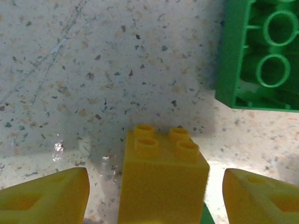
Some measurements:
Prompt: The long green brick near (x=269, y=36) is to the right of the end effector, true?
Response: Yes

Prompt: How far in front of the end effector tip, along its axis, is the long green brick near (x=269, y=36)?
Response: 2.8 centimetres more.

